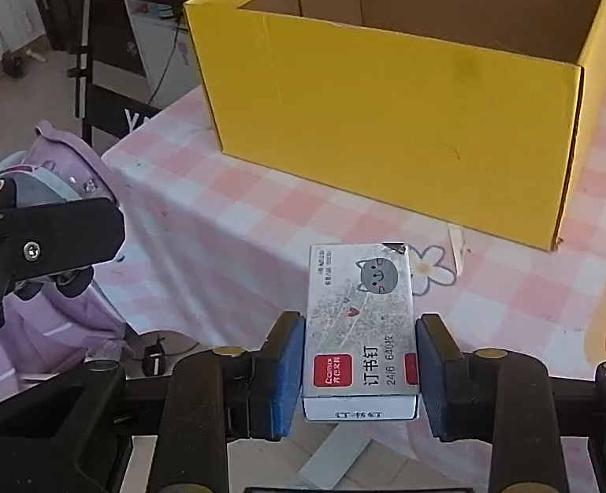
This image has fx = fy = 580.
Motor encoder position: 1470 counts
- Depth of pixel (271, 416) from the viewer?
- approx. 97mm
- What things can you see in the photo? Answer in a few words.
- A cardboard box, a small printed box, gripper fingers, a checked tablecloth and a purple bag-like item.
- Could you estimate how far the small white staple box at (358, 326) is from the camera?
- approx. 141mm
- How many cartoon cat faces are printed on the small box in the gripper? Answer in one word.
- One
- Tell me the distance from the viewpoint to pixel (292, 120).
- approx. 349mm
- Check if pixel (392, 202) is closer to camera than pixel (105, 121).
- yep
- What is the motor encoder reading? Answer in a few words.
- 1470 counts
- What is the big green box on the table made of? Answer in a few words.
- The big box is yellow, not green; it looks like cardboard.
